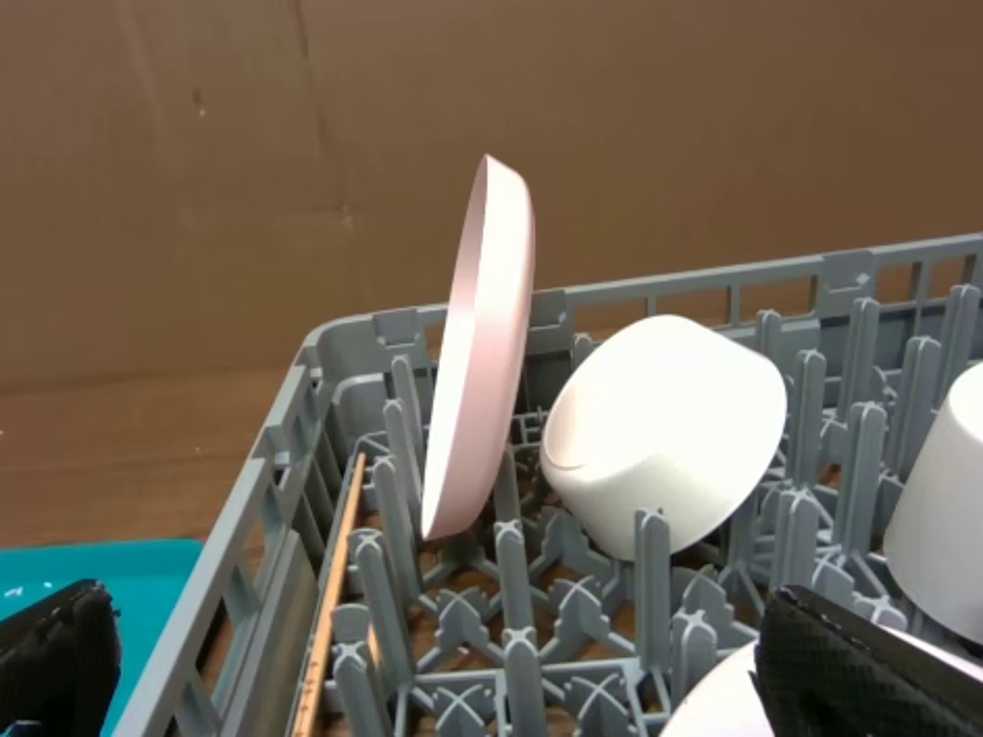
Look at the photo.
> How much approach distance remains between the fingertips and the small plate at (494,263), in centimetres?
16.8 centimetres
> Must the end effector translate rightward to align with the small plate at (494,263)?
yes
